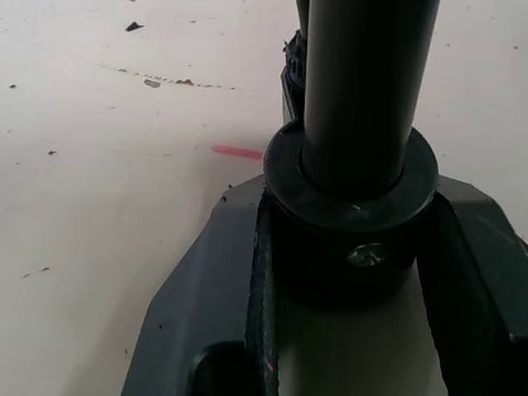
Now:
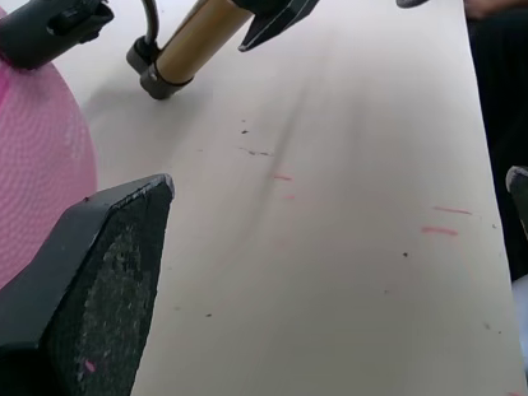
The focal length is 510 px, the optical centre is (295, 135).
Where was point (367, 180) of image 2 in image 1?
[450, 90]
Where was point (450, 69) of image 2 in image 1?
out of view
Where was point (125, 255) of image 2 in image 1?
on the gripper
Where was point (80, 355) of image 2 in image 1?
on the gripper
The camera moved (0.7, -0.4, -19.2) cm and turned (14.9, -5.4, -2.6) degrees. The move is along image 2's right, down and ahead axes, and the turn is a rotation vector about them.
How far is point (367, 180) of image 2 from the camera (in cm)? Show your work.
In image 1: (450, 90)
Lens distortion: small
Without the rotation = (450, 90) rotated by (-14.9, 5.4, 2.6) degrees = (506, 233)
Shift in x = 506 - 367 = 139 px
Pixels from centre = 506 - 295 = 211 px
Depth = (focal length * move right - pixels from centre * move ahead) / shift = (510 * 0.7 - 211 * (-19.2)) / 139 = (357 - (-4051.2)) / 139 = 4408.2 / 139 = 31.7 cm
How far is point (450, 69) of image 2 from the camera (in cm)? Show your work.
In image 1: out of view, so can't triangulate
Depth by eye ~ 45.1 cm
